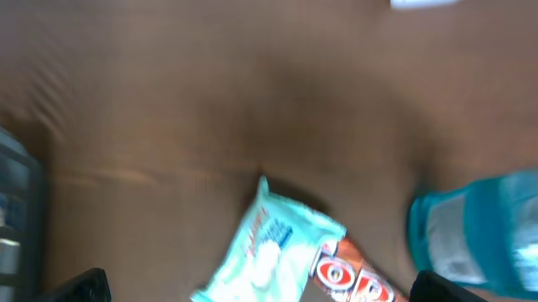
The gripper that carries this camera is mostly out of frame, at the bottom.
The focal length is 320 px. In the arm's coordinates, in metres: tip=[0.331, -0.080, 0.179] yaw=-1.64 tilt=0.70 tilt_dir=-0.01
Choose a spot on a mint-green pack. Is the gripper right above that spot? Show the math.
Mint-green pack: pixel (249, 296)
Going straight down, the gripper lands at: (265, 266)
Gap right in the picture ≈ -0.013 m
Gap up in the picture ≈ -0.025 m
Picture right, in the arm's axes = (cos(yaw), sin(yaw)) = (cos(-1.64), sin(-1.64)) = (-0.069, -0.998)
Picture up, in the arm's axes = (-sin(yaw), cos(yaw)) = (0.998, -0.069)
Move = gap right × picture right + gap up × picture up = -0.013 × (-0.069, -0.998) + (-0.025) × (0.998, -0.069) = (-0.024, 0.015) m
Target = tip + move = (0.331, -0.080) + (-0.024, 0.015) = (0.307, -0.065) m
Distance to move = √((-0.024)² + 0.015²) = 0.028 m
Lined up (within 0.02 m)? 0.028 ≥ 0.02, so no
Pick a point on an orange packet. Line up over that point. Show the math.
Orange packet: pixel (343, 274)
Going straight down, the gripper lands at: (265, 266)
Gap right in the picture ≈ 0.065 m
Gap up in the picture ≈ -0.007 m
Picture right, in the arm's axes = (cos(yaw), sin(yaw)) = (cos(-1.64), sin(-1.64)) = (-0.069, -0.998)
Picture up, in the arm's axes = (-sin(yaw), cos(yaw)) = (0.998, -0.069)
Move = gap right × picture right + gap up × picture up = 0.065 × (-0.069, -0.998) + (-0.007) × (0.998, -0.069) = (-0.011, -0.064) m
Target = tip + move = (0.331, -0.080) + (-0.011, -0.064) = (0.320, -0.144) m
Distance to move = √((-0.011)² + (-0.064)²) = 0.065 m
Lined up before moving (within 0.02 m)? 0.065 ≥ 0.02, so no
